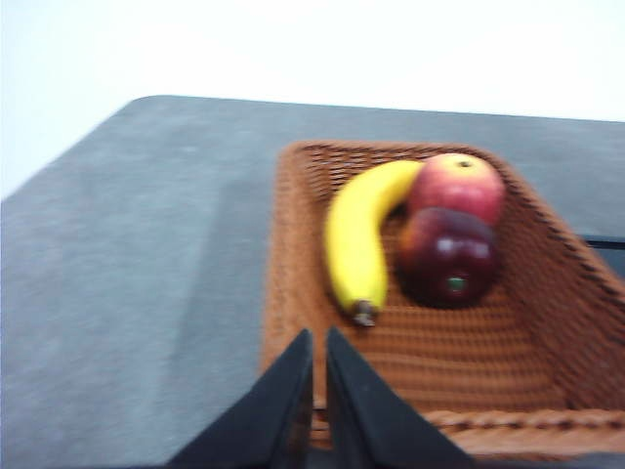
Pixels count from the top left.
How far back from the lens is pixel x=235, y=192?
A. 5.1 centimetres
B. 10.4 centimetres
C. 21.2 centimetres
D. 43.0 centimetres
D
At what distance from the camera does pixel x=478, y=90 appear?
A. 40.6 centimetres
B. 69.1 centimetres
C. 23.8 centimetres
B
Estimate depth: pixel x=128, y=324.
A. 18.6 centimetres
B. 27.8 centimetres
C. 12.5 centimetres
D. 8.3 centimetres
B
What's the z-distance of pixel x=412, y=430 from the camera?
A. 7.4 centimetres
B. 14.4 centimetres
A
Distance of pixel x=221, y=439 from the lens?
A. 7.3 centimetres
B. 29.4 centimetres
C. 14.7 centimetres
A
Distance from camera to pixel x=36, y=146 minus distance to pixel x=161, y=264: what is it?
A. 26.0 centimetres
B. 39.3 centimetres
B
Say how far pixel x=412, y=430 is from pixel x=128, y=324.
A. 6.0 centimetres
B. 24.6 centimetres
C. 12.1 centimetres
B
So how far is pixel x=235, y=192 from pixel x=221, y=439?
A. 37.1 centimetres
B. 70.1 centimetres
A
